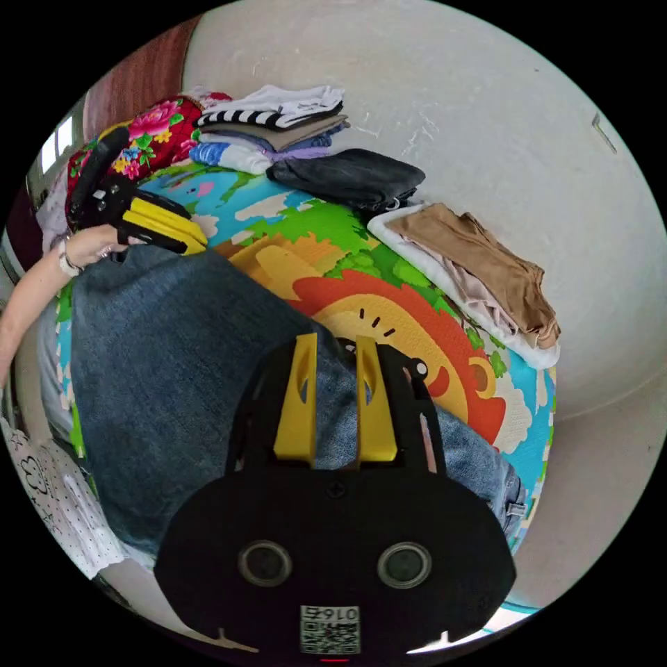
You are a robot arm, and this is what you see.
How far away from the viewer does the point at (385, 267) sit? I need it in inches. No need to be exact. Roughly 15 in
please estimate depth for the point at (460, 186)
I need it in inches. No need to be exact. Roughly 19 in
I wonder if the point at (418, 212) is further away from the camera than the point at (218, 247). Yes
